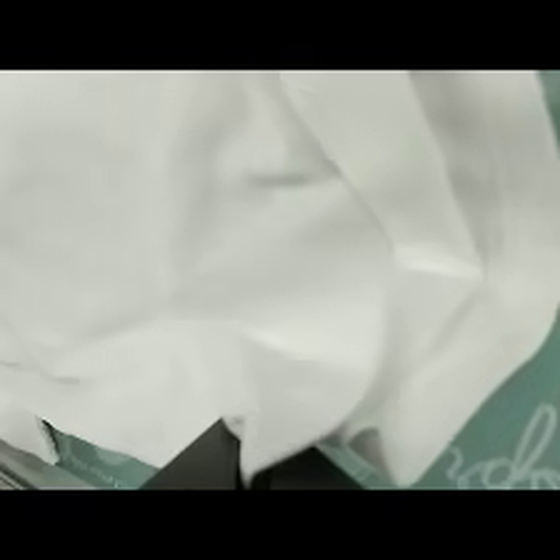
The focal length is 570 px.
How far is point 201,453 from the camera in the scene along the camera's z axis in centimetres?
15.0

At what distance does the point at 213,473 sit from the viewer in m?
0.14
